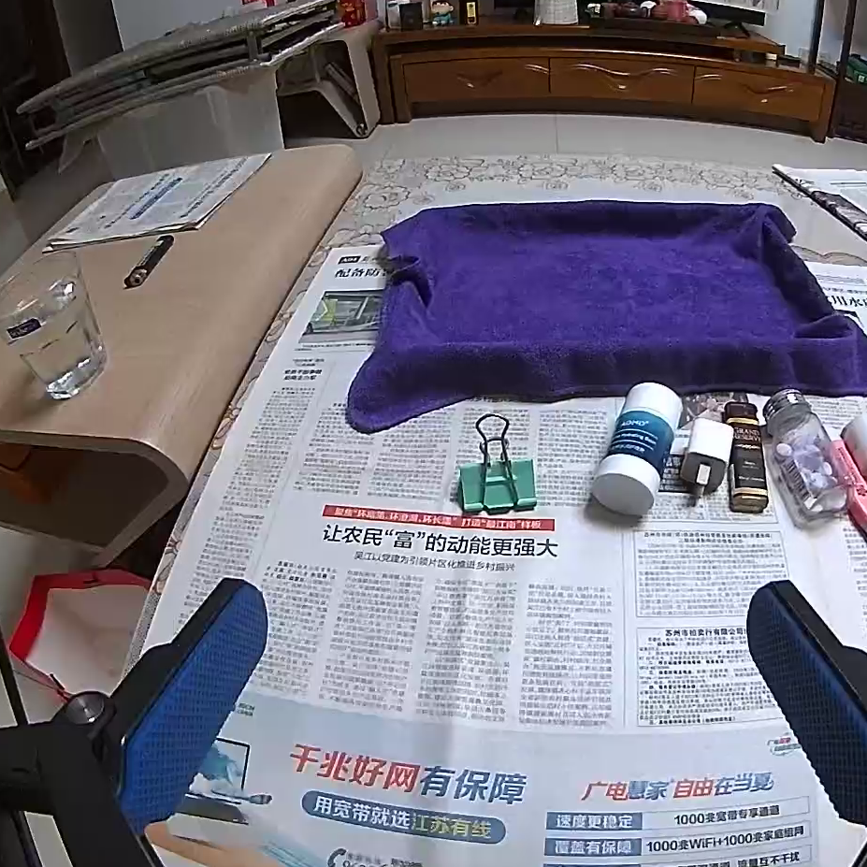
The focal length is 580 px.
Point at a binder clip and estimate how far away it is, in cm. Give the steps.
Location: (504, 486)
Endpoints: (461, 466), (532, 461)
Span in pixels = sqrt((532 - 461)**2 + (466 - 461)**2) = 71 px
Physical span ~ 4.0 cm
Distance from the camera = focal length * physical span / span in pixels = 580 * 4.0 / 71 = 32.7 cm
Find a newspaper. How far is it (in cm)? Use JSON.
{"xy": [514, 744], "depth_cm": 23.4}
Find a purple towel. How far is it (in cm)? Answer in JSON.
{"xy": [529, 300], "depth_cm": 45.1}
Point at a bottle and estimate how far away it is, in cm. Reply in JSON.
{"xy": [800, 440], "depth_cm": 32.2}
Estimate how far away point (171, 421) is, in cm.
33.4
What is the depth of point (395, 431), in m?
0.368
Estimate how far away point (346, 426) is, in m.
0.372
